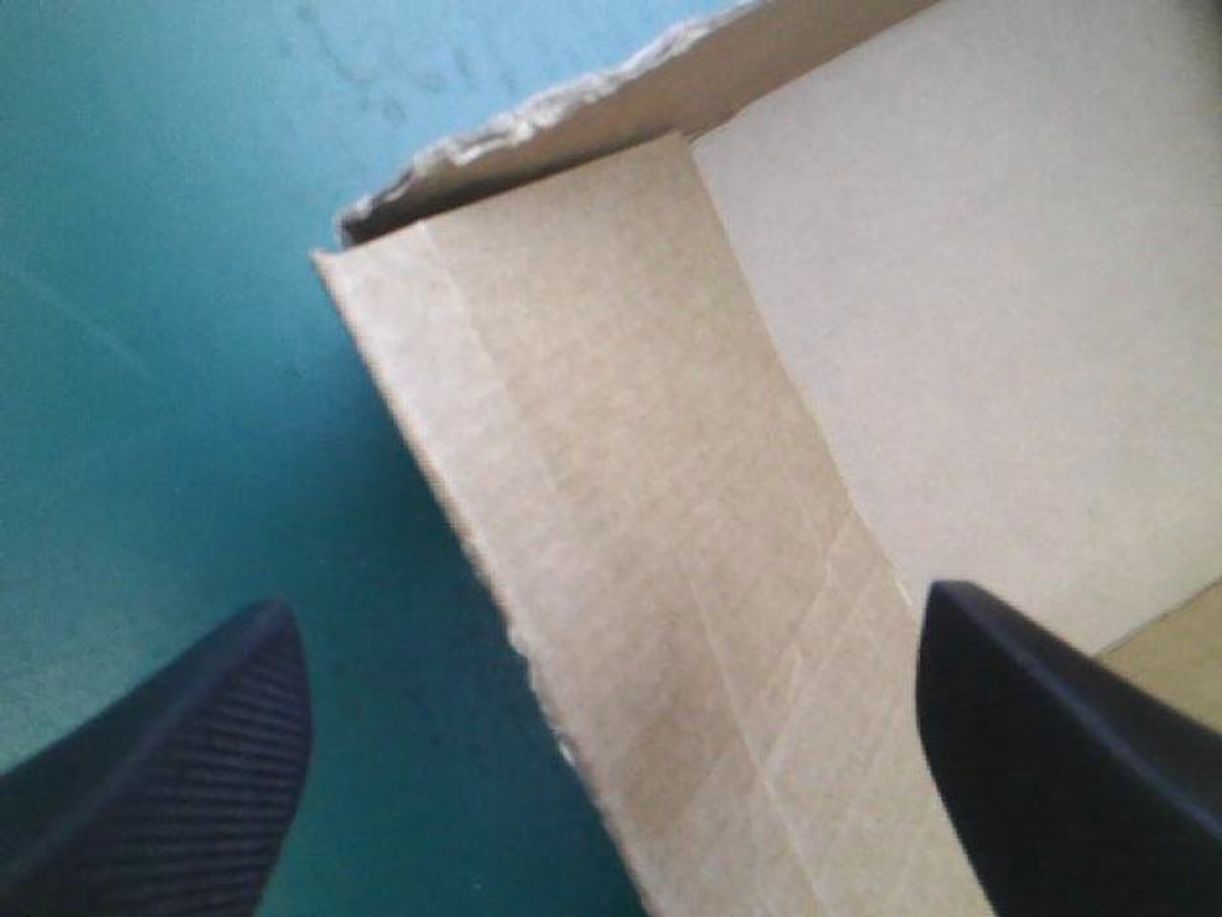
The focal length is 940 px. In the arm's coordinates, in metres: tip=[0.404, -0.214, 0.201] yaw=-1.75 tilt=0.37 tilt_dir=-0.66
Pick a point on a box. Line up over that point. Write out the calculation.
Box: pixel (812, 314)
Where the gripper would land: (525, 515)
Gap right in the picture ≈ 0.080 m
Gap up in the picture ≈ 0.051 m
Picture right, in the arm's axes = (cos(yaw), sin(yaw)) = (cos(-1.75), sin(-1.75)) = (-0.178, -0.984)
Picture up, in the arm's axes = (-sin(yaw), cos(yaw)) = (0.984, -0.178)
Move = gap right × picture right + gap up × picture up = 0.080 × (-0.178, -0.984) + 0.051 × (0.984, -0.178) = (0.036, -0.088) m
Target = tip + move = (0.404, -0.214) + (0.036, -0.088) = (0.440, -0.302) m
Length of the move = √(0.036² + (-0.088)²) = 0.095 m
Lined up before the move (within 0.02 m)? 0.095 ≥ 0.02, so no
